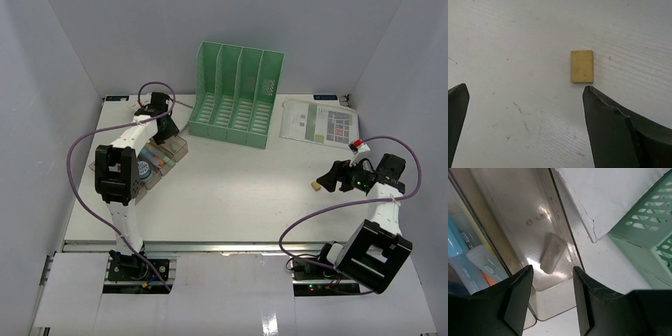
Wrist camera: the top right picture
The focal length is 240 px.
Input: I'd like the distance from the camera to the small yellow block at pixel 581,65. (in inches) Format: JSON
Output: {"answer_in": 9.5}
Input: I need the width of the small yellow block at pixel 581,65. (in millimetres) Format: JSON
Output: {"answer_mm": 22}
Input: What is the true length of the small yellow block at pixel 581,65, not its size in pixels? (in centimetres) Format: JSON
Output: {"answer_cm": 3.2}
